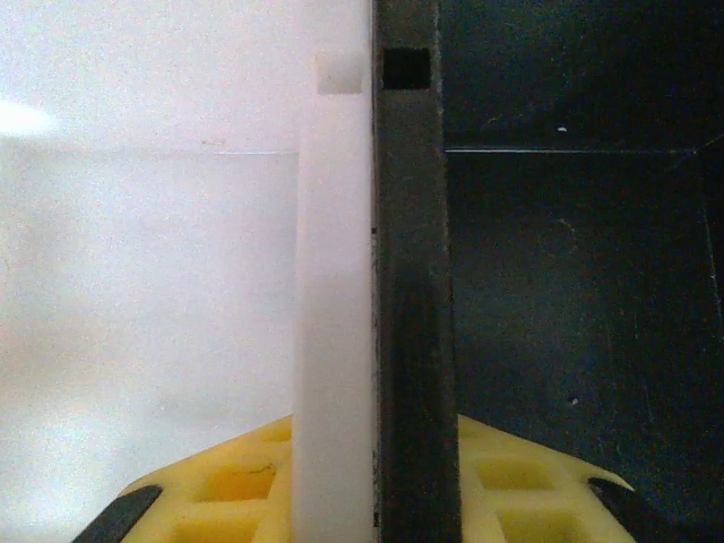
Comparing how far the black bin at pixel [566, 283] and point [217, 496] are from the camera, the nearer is point [217, 496].
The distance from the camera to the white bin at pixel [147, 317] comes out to 134mm.
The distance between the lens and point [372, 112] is 62mm.
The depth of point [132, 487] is 64mm.
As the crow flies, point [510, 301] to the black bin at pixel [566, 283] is 20mm.
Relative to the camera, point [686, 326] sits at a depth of 142mm.
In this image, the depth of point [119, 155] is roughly 147mm.
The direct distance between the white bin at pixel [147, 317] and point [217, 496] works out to 81mm.
